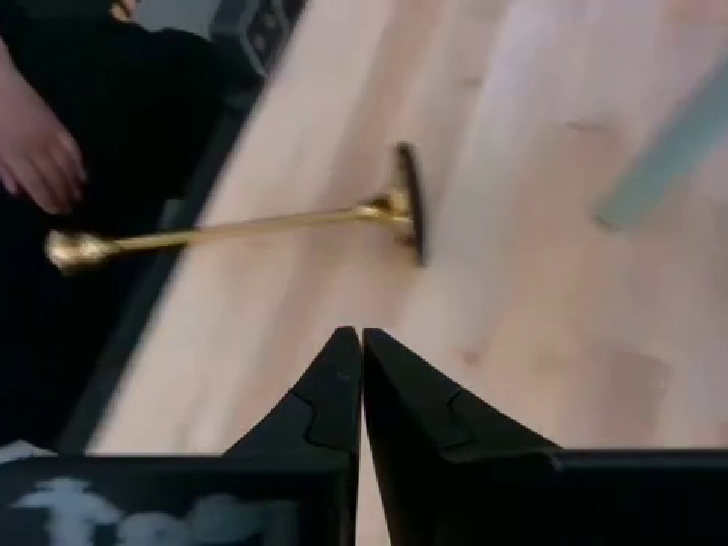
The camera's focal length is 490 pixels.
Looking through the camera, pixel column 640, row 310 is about 26.7 cm away.
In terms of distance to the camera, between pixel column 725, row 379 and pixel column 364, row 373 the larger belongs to pixel column 725, row 379.
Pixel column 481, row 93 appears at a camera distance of 31.6 cm.
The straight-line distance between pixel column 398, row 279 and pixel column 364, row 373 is 19.4 cm.
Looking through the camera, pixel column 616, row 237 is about 28.0 cm away.
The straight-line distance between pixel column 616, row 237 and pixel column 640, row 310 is 4.1 cm.
